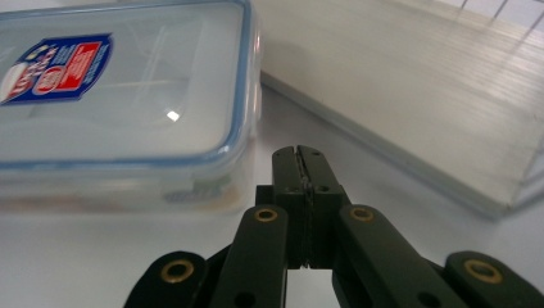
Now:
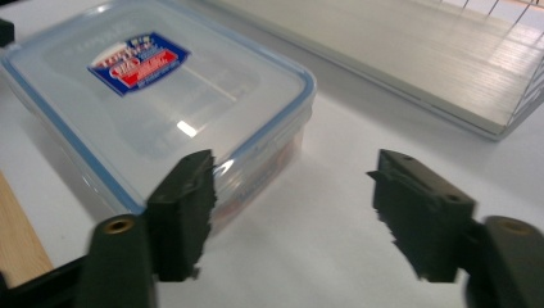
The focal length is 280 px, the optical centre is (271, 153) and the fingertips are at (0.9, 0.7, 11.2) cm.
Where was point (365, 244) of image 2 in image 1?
out of view
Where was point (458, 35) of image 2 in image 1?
[451, 51]
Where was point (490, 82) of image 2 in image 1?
[490, 128]
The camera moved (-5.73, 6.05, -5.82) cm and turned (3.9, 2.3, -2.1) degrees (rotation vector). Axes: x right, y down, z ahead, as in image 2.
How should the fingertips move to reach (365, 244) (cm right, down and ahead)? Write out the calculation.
In image 1: out of view, so can't triangulate
Depth ≈ 17.2 cm
Right of the camera = (x − centre x) × depth ÷ focal length = (365 − 271) × 17.2 ÷ 280 = 5.8 cm
Down from the camera = (y − centre y) × depth ÷ focal length = (244 − 153) × 17.2 ÷ 280 = 5.6 cm
From the fingertips = (right, down, depth) − fingertips = (5.8, 5.6, 17.2) − (0.9, 0.7, 11.2) = (4.9, 4.9, 6.0) cm
Between the fingers? no
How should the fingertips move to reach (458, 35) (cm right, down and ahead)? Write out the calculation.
In image 1: (451, 51)
Lens distortion: small
With the camera's turn undone = (451, 51) rotated by (-3.9, -2.3, 2.1) degrees = (435, 80)
Parallax in y = 80 − 35 = 45 px
Pixels from centre = 80 − 153 = -73 px
Depth = (focal length × move down − pixels from centre × move ahead) ÷ parallax = (280 × 6.05 − (-73) × (-5.82)) ÷ 45 = (1694 − 424.86) ÷ 45 = 1269.14 ÷ 45 = 28.2 cm
Right of the camera ≈ 19.0 cm
Down from the camera ≈ -12.1 cm
From the fingertips = (right, down, depth) − fingertips = (19.0, -12.1, 28.2) − (0.9, 0.7, 11.2) = (18.1, -12.8, 17.0) cm
Between the fingers? no
